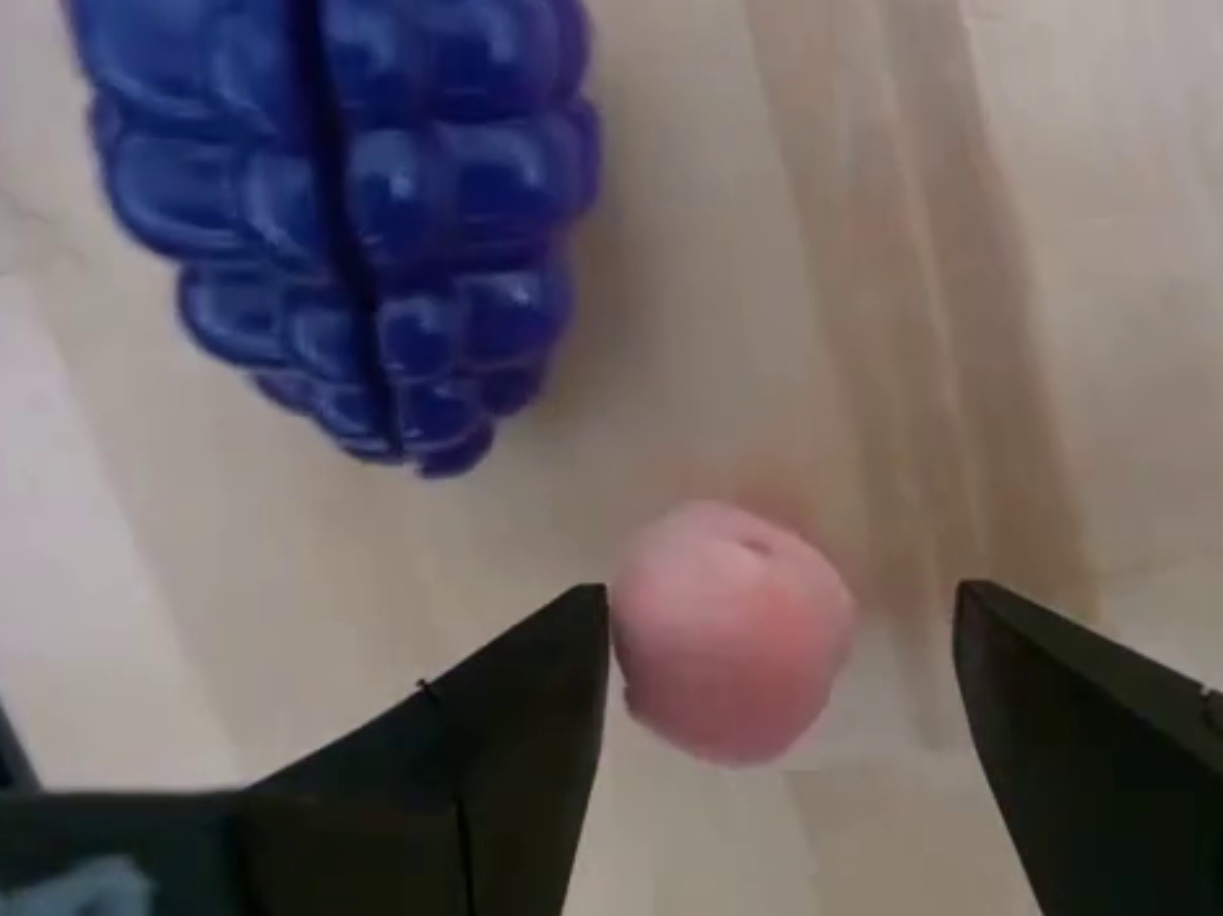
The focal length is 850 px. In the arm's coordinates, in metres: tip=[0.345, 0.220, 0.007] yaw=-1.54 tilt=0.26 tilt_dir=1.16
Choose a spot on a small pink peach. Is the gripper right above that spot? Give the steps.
Small pink peach: at (735, 633)
Spot straight below the gripper: (778, 617)
Offset right in the picture ≈ -0.004 m
Offset up in the picture ≈ 0.001 m
Picture right, in the arm's axes = (cos(yaw), sin(yaw)) = (cos(-1.54), sin(-1.54)) = (0.031, -1.000)
Picture up, in the arm's axes = (-sin(yaw), cos(yaw)) = (1.000, 0.031)
Move = offset right × picture right + offset up × picture up = -0.004 × (0.031, -1.000) + 0.001 × (1.000, 0.031) = (0.001, 0.004) m
Target = tip + move = (0.345, 0.220) + (0.001, 0.004) = (0.346, 0.224) m
Distance to move = √(0.001² + 0.004²) = 0.004 m
Lined up (within 0.02 m)? 0.004 < 0.02, so yes
